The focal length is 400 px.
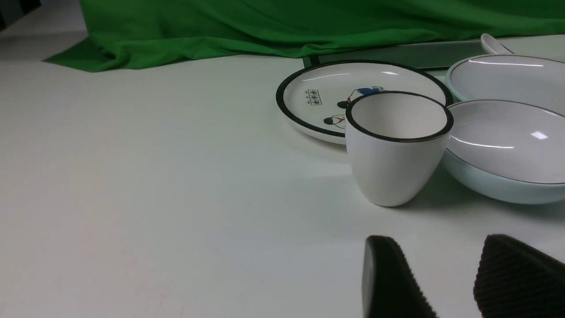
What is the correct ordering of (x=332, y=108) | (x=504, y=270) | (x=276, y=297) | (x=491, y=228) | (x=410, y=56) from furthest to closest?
(x=410, y=56) > (x=332, y=108) > (x=491, y=228) > (x=276, y=297) > (x=504, y=270)

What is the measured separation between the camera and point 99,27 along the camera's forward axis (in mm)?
588

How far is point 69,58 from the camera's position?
1.984 feet

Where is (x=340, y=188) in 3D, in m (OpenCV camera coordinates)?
(0.049, 0.021, 0.344)

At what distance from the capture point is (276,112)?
0.457 m

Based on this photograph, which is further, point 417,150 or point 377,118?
point 377,118

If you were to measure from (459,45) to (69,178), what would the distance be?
0.546m

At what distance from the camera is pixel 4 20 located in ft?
2.570

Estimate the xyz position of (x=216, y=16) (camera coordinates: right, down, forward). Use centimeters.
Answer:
(-9.9, -21.5, 58.4)

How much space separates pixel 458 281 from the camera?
0.867 feet

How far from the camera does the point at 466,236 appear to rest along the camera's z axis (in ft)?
0.972

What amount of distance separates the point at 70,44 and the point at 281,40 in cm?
35.4

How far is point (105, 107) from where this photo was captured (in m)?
0.479

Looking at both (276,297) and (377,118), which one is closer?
(276,297)

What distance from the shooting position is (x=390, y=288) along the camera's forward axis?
91mm

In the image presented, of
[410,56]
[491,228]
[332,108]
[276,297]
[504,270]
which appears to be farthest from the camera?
[410,56]

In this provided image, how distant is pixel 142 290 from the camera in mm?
267

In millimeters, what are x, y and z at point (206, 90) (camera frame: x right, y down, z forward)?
(-98, -93, 508)

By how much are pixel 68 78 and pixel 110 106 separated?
120 mm

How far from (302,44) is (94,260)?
16.89 inches

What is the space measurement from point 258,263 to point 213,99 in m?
0.265

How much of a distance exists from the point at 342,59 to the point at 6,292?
468mm
